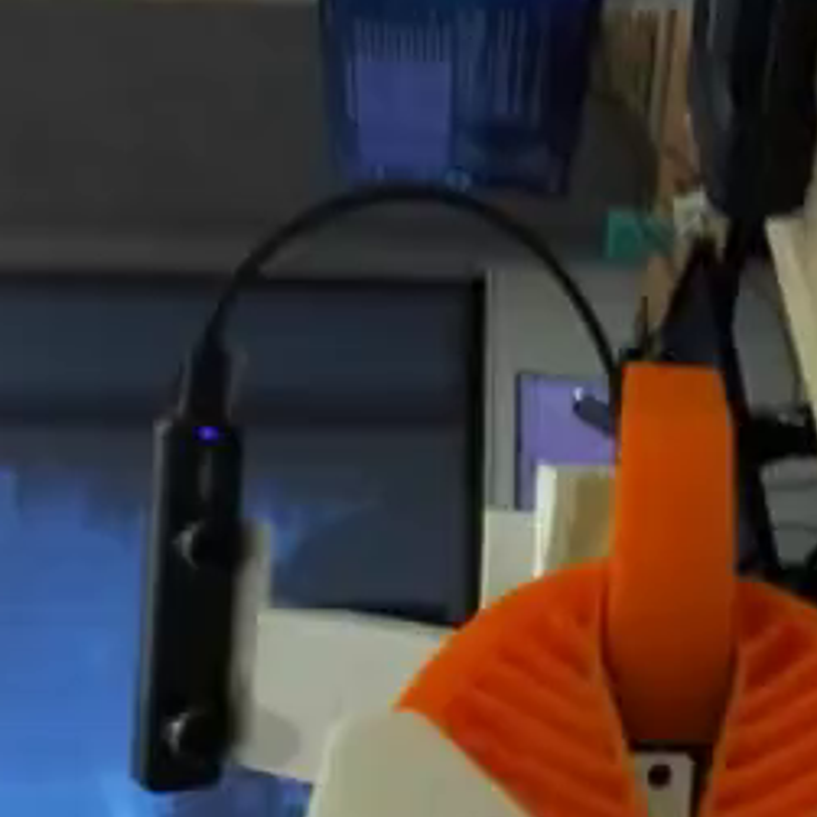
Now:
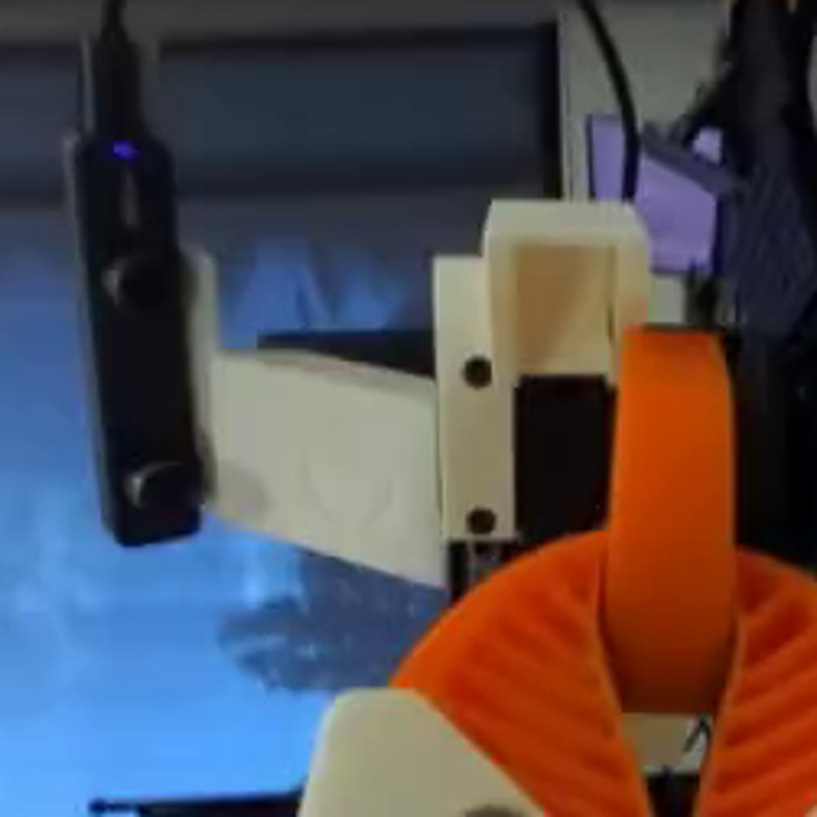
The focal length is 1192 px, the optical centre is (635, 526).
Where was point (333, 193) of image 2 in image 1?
[254, 431]
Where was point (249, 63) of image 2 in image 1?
[181, 307]
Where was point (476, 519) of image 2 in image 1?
hidden
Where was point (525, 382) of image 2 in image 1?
hidden
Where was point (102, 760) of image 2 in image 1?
out of view
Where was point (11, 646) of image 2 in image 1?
out of view
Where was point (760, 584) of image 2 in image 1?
on the gripper
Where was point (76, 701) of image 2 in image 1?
out of view
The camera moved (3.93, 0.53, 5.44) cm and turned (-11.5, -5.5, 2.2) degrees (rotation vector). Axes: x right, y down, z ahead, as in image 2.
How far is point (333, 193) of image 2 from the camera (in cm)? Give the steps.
Match in image 1: (254, 431)
Lens distortion: small
Without the rotation = (254, 431) rotated by (11.5, 5.5, -2.2) degrees = (358, 202)
Parallax in x = 358 - 333 = 25 px
Pixels from centre = 358 - 635 = -277 px
Depth = (focal length × move right - pixels from centre × move ahead) / parallax = (1192 × 3.93 - (-277) × 5.44) / 25 = (4684.56 - (-1506.88)) / 25 = 6191.44 / 25 = 247.7 cm
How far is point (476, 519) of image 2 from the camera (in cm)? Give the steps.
Match in image 1: hidden, so can't triangulate
Depth ≈ 32.0 cm
